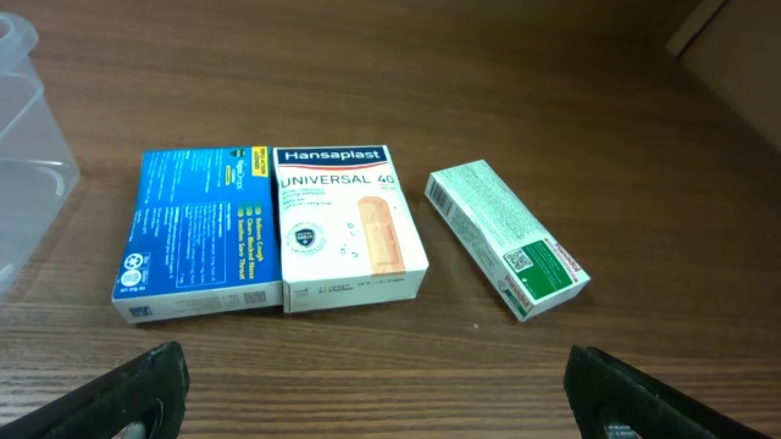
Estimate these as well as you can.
Prompt: Estimate how far the separate green-and-white box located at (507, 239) sits to the left or right of the gripper tips.
Response: right 0.08 m

Prompt: Robot self-check: advance 0.3 m in gripper direction; still short of the separate green-and-white box? Write 1 for yes and 0 for no.
Response: 0

